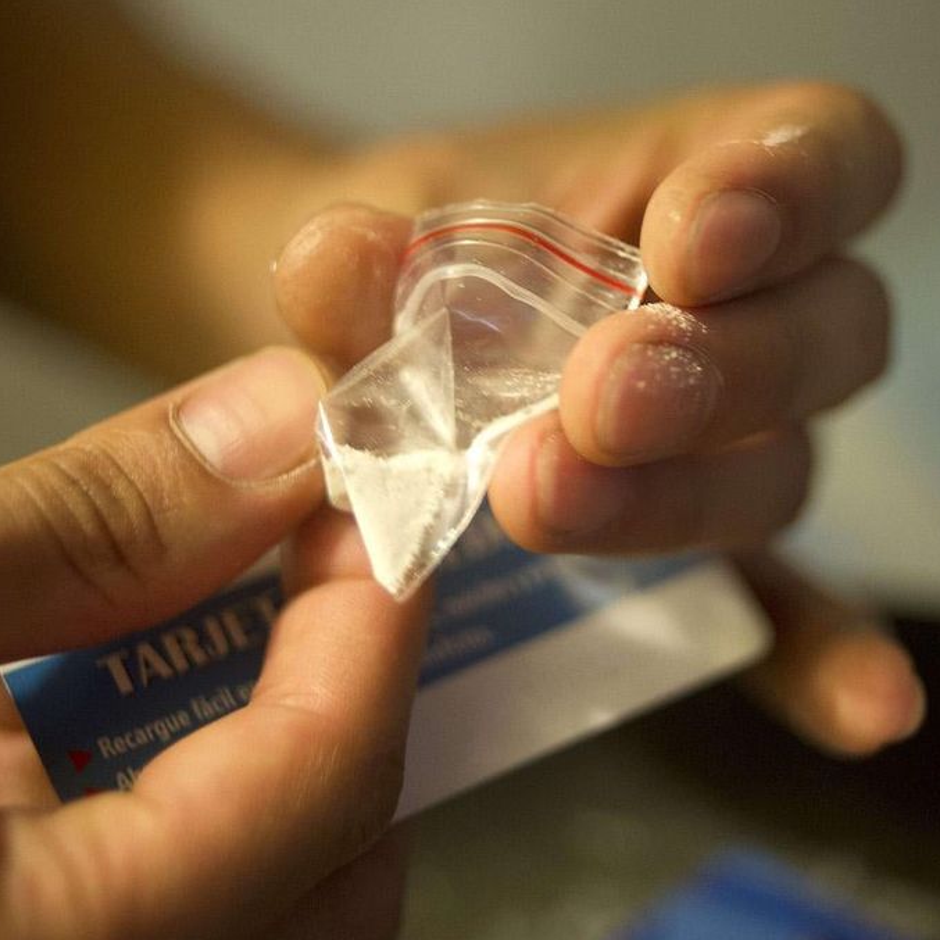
Need the blue and white card's length. Answer in mm.
Approximately 83 mm
Quick one: depth of the blue and white card? Answer in mm.
Approximately 193 mm
What depth would a depth sensor at the camera report for the small plastic bag? Answer in mm.
Approximately 174 mm
